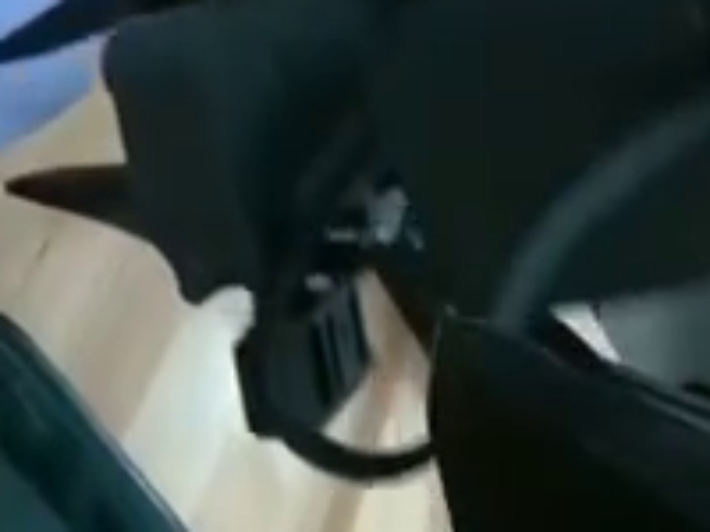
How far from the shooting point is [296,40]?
22.8 centimetres

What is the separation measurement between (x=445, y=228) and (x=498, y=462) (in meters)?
0.103

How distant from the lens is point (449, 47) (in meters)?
0.191

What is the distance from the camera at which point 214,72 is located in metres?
0.224

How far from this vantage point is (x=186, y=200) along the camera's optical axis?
236 millimetres

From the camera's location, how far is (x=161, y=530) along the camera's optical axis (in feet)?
1.187

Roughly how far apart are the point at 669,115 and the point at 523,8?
0.087 ft

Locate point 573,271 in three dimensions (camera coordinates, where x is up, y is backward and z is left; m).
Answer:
(0.000, -0.195, -0.033)

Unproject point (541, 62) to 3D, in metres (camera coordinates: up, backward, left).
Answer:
(0.032, -0.187, -0.028)

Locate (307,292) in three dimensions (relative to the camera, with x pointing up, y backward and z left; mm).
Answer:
(-6, -288, 13)

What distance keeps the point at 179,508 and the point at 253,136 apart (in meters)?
0.215

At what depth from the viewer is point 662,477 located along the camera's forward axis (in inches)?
3.16

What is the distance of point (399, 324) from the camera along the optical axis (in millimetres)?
570

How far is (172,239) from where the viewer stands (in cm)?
24.3

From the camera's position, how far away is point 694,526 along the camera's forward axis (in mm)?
75
